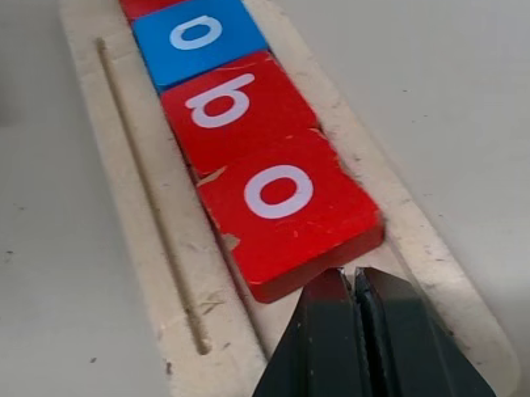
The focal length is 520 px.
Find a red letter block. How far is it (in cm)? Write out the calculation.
Location: (290, 218)
Endpoints: (227, 245), (351, 179)
Apparent span = sqrt((351 - 227)^2 + (245 - 179)^2) = 140 px
Real span: about 2.9 cm
Depth = focal length * real span / apparent span = 520 * 2.9 / 140 = 10.8 cm
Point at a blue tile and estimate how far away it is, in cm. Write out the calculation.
Location: (200, 34)
Endpoints: (143, 57), (248, 14)
Apparent span = sqrt((248 - 143)^2 + (57 - 14)^2) = 113 px
Real span: about 3.1 cm
Depth = focal length * real span / apparent span = 520 * 3.1 / 113 = 14.3 cm
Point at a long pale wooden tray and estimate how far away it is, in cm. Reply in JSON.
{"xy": [218, 336], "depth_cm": 10.1}
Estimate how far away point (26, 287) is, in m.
0.117
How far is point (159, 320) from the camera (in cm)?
10.6
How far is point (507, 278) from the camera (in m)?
0.103
